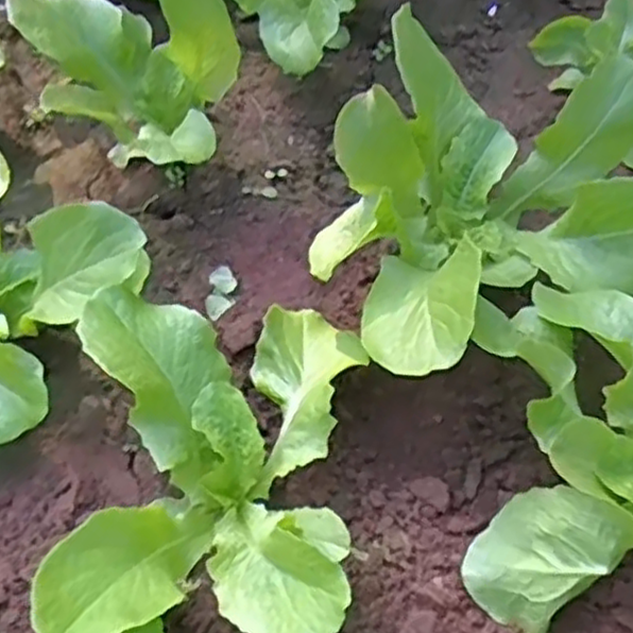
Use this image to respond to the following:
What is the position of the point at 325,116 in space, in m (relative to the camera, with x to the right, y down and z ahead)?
(0.010, -0.218, 0.838)

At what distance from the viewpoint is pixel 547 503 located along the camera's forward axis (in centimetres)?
54.0

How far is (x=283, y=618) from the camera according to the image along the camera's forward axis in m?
0.503

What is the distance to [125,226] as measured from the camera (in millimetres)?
593

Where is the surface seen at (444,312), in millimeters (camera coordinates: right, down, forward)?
(92, -3, 553)

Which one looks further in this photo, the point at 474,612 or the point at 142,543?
the point at 474,612

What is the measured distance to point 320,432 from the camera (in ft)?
1.888

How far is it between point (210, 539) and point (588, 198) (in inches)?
15.44

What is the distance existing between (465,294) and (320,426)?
145mm

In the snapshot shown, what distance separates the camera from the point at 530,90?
0.903m

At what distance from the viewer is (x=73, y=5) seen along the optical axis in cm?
74.3

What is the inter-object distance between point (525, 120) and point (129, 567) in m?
0.625

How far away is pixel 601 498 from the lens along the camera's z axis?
1.706 feet

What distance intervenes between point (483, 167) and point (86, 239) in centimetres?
35.2

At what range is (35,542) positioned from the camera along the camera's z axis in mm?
596

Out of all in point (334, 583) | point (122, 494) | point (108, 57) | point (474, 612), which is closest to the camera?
point (334, 583)

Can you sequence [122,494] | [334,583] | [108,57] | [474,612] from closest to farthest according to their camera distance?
[334,583]
[474,612]
[122,494]
[108,57]

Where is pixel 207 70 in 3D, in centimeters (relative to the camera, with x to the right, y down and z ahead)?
(-10.7, -24.2, 75.7)

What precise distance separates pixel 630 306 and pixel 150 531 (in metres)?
0.399

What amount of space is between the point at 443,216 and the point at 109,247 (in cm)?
30.1

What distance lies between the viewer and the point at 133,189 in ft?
2.615

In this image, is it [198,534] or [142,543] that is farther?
[198,534]
